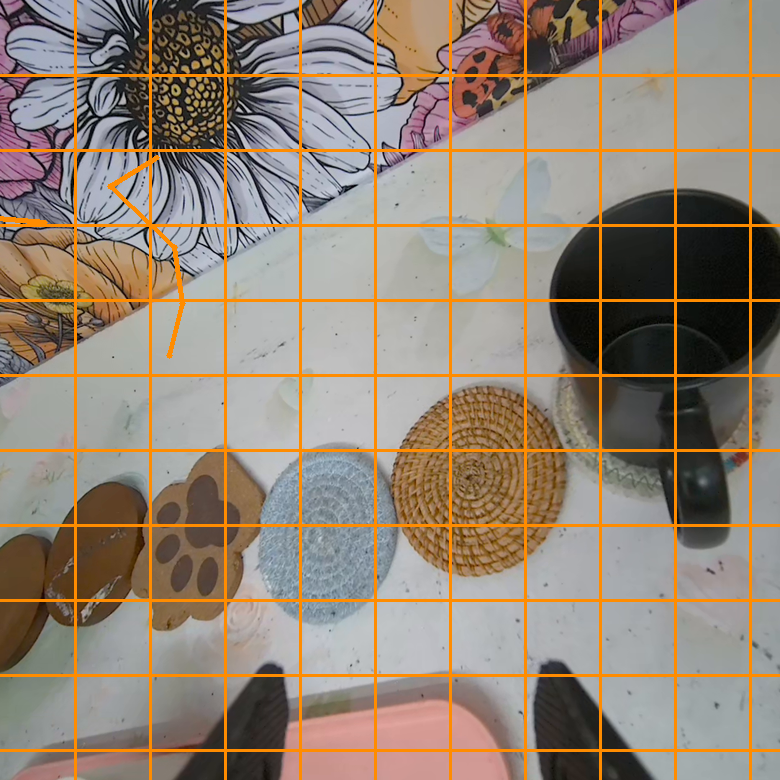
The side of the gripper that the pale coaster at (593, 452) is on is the right.
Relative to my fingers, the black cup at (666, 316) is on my right.
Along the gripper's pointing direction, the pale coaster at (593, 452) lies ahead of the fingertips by 16 centimetres.
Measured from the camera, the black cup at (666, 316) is 25 centimetres away.
